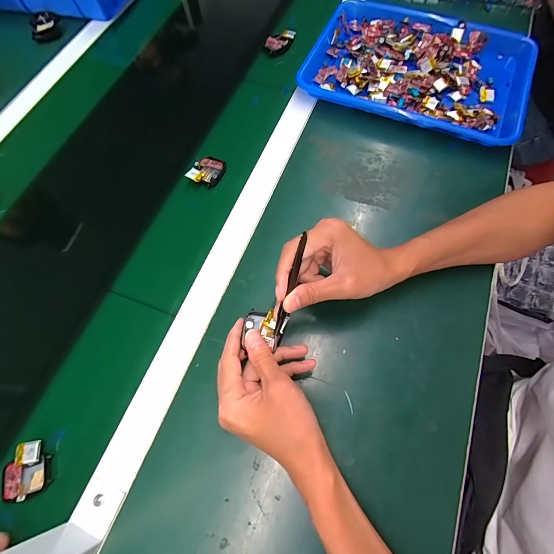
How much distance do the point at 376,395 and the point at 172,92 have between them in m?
1.572

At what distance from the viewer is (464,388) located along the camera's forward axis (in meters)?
0.341

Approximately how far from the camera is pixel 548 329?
2.170 feet

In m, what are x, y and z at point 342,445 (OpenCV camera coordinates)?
(0.066, 0.169, 0.321)

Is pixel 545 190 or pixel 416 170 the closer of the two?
pixel 545 190

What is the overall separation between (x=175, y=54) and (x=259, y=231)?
1.269 meters

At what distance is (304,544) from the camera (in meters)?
0.290

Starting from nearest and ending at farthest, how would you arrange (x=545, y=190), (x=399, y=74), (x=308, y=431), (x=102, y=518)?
(x=308, y=431) → (x=102, y=518) → (x=545, y=190) → (x=399, y=74)

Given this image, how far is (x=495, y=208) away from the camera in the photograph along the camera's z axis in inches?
14.43

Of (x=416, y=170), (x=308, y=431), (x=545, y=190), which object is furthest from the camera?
(x=416, y=170)

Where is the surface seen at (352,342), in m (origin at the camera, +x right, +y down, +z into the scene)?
(0.086, 0.075, 0.363)

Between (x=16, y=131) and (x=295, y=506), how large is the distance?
0.754 metres

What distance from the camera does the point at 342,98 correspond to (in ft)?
1.596

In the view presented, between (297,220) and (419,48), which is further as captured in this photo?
(419,48)

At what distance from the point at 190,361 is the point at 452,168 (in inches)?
17.14

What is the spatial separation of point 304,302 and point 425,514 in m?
0.222

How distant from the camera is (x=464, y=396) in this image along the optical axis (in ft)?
1.110

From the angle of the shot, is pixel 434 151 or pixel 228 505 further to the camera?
pixel 434 151

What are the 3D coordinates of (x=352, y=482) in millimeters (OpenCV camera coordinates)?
(73, 197, 307)

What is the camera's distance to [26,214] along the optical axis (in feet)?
2.995

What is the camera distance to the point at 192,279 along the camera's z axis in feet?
1.315

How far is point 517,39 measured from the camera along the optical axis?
0.521 meters

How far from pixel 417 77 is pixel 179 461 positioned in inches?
24.30
